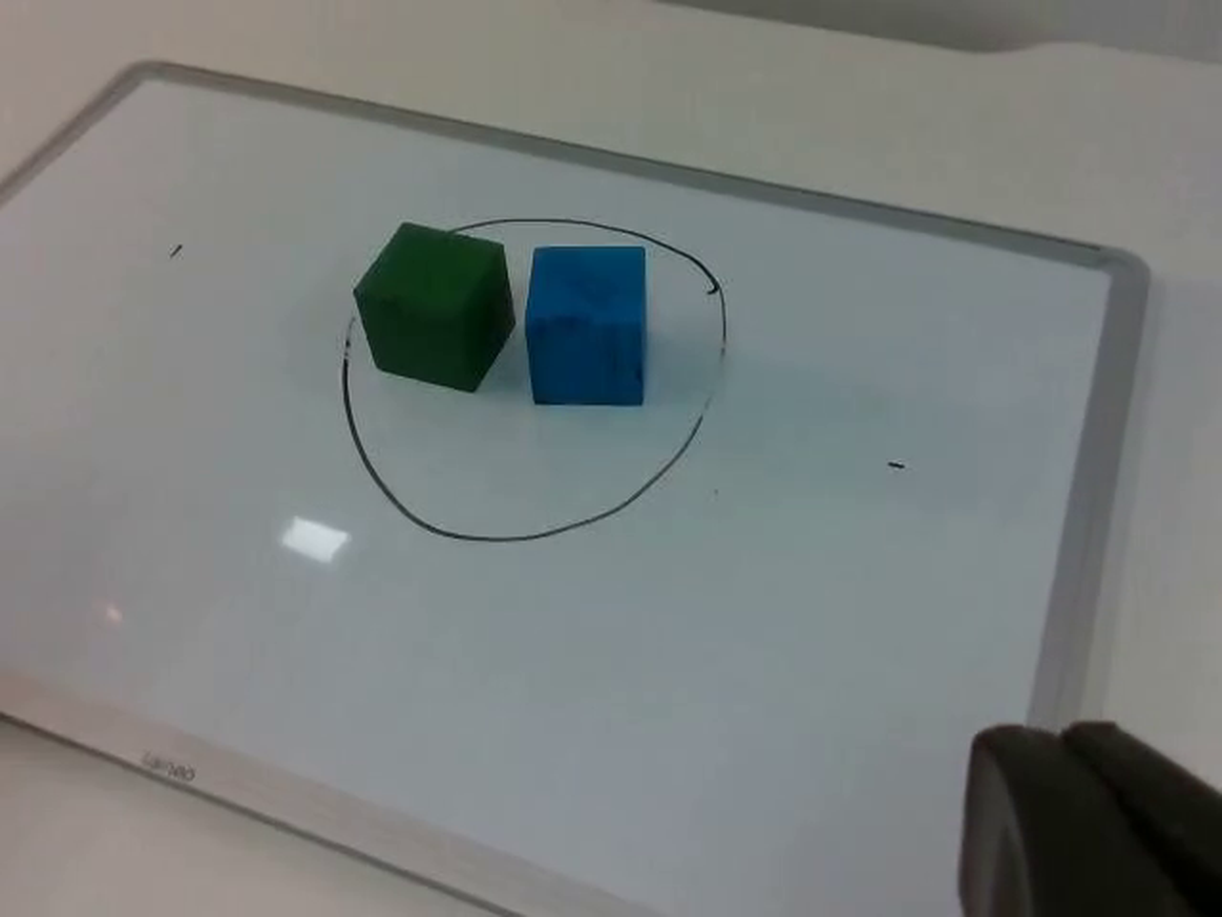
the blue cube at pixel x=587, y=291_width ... 49 millimeters
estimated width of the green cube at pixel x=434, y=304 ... 75 millimeters
